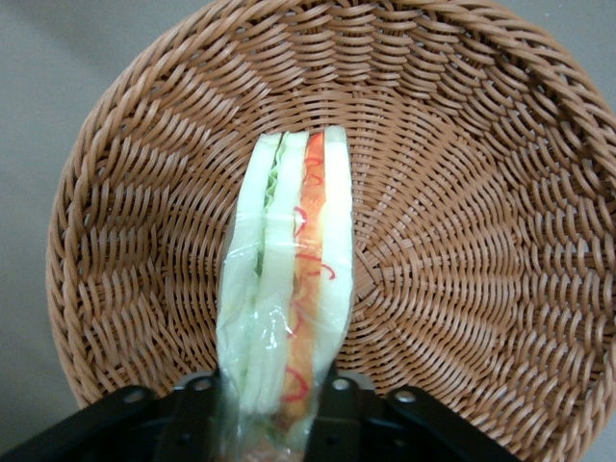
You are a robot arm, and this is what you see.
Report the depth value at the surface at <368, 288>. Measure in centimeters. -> 22.3
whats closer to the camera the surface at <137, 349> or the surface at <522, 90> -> surface at <522, 90>
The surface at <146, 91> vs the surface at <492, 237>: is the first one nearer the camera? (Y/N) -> Y.
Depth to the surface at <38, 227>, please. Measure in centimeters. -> 22.9
